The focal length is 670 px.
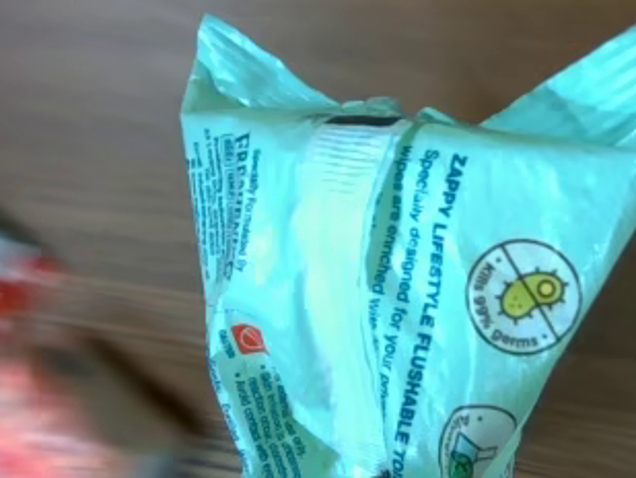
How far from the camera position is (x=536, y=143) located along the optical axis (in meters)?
0.074

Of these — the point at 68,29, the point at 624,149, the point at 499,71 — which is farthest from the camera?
the point at 68,29

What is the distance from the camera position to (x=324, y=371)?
0.298 ft

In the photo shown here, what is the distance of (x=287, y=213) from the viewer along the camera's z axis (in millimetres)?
90

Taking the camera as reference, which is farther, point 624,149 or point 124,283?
point 124,283

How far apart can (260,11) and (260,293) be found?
10.2 cm

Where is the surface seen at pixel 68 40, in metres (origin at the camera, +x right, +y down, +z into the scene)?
(-0.065, -0.053, 0.194)

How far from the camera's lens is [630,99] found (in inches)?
2.92

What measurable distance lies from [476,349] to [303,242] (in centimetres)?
2.7

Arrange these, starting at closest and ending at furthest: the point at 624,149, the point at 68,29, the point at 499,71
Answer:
the point at 624,149
the point at 499,71
the point at 68,29

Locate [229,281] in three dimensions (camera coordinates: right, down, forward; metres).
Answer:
(-0.012, 0.006, 0.097)

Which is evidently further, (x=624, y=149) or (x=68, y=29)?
(x=68, y=29)

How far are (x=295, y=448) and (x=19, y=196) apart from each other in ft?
0.469

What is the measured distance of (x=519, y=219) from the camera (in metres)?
0.074

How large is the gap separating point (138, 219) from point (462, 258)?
136 mm

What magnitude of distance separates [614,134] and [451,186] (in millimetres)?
21

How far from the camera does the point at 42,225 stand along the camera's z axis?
20.8 centimetres

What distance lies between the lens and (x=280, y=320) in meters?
0.092

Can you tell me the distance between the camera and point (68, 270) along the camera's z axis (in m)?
0.207

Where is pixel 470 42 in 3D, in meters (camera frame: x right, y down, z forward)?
(0.036, -0.046, 0.155)

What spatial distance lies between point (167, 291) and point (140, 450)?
0.141ft

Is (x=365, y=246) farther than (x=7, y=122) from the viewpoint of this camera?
No

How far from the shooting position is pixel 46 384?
188 mm
